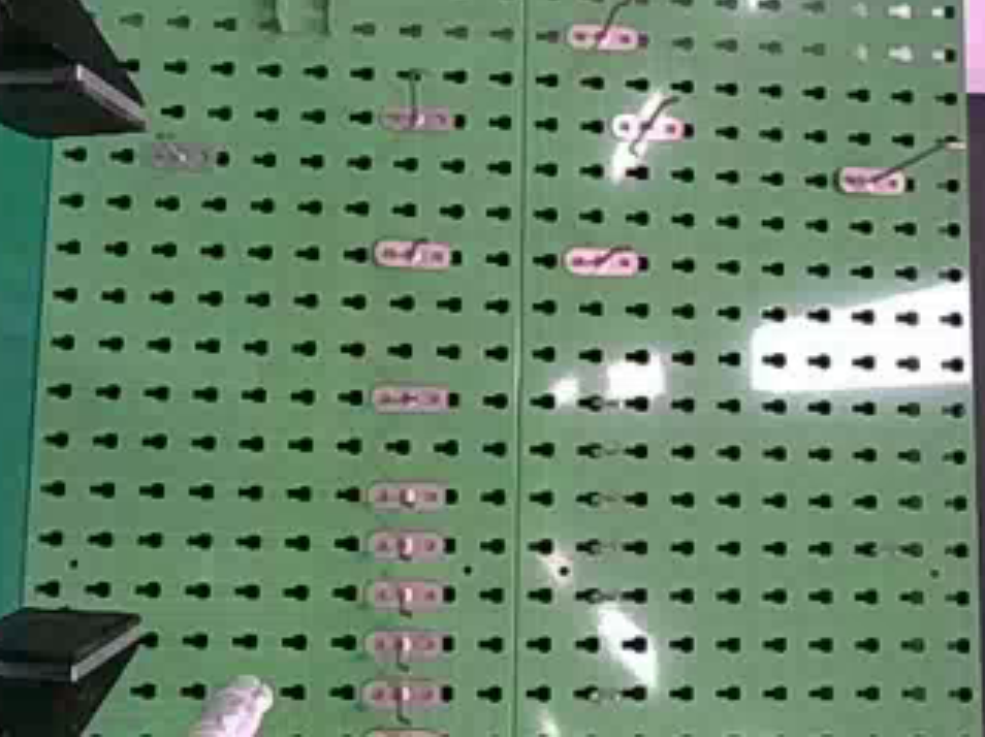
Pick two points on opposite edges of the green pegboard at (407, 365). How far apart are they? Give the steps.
Physical size: about 99.3 cm
Opposite edges: (41, 365), (967, 365)
Size in the image = 967 - 41 = 926 px
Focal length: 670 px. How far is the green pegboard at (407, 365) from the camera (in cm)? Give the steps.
Depth = focal length * physical size / size in the image = 670 * 99.3 / 926 = 71.8 cm
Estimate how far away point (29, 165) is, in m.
0.66
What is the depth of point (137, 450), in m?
0.68
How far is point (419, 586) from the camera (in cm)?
68.5
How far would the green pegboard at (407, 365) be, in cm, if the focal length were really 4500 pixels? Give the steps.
Depth = focal length * physical size / size in the image = 4500 * 99.3 / 926 = 482.6 cm
